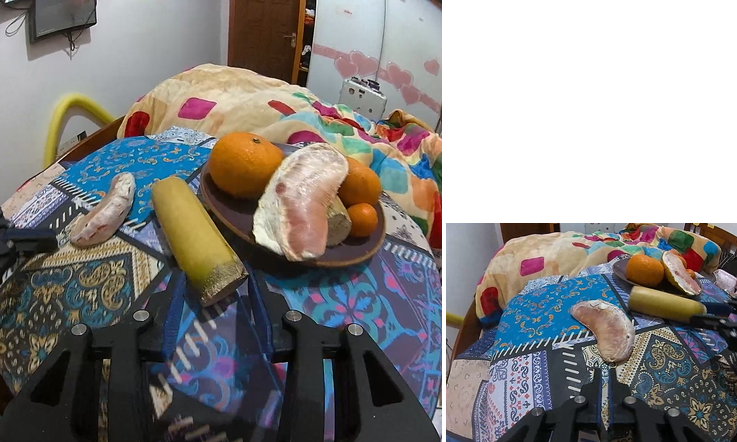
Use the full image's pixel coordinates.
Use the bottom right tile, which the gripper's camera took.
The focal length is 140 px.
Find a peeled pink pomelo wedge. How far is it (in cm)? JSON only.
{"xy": [606, 332], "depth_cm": 15.1}
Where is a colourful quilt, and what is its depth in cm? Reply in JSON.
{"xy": [551, 256], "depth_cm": 41.3}
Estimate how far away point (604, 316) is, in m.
0.160
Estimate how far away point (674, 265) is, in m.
0.205
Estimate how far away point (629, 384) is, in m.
0.126
